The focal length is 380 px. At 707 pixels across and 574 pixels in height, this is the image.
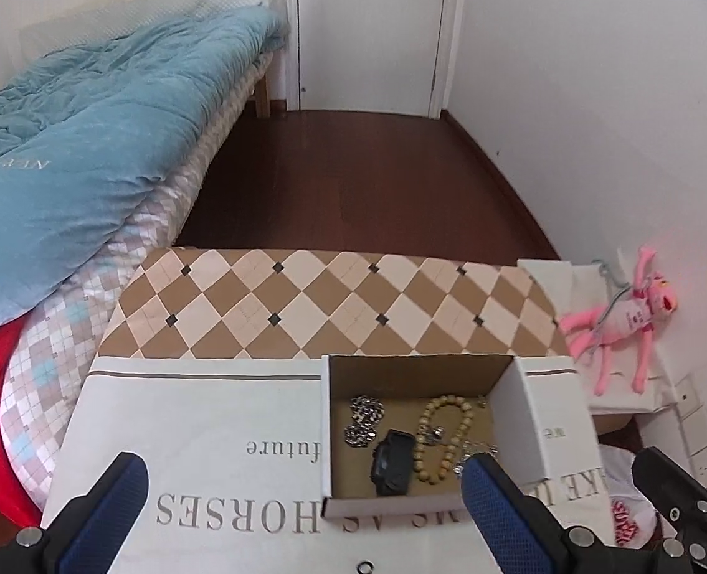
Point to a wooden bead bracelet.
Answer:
[443,435]

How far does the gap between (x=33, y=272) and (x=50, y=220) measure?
65 millimetres

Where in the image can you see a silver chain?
(364, 416)

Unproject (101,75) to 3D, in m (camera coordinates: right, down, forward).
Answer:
(-0.933, -0.893, 1.097)

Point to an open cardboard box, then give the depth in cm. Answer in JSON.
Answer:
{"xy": [530, 419], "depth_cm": 28.6}

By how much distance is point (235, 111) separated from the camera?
3.372 ft

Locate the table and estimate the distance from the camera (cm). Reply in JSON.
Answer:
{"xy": [275, 299], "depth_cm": 43.8}

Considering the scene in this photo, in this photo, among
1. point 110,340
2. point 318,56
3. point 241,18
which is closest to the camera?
point 110,340

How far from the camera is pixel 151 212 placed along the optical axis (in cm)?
54.7

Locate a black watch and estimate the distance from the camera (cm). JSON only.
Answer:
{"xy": [389, 462], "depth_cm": 26.4}

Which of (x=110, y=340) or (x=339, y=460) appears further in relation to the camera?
(x=110, y=340)

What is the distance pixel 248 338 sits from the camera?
395mm

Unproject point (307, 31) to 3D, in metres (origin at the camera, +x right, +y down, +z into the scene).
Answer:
(-0.196, -1.443, 1.781)

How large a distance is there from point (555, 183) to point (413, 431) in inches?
47.12

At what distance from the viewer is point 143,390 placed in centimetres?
33.4

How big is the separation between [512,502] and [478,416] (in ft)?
0.973

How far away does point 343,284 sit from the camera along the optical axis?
1.522 feet

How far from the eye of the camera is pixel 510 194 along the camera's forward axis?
1.527 meters

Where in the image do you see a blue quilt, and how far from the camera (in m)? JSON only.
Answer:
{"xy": [6, 202], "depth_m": 0.302}

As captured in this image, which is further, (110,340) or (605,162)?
(605,162)

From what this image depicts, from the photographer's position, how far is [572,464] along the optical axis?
0.323 m

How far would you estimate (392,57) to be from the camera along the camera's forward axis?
1940mm

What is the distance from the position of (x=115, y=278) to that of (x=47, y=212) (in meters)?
0.137
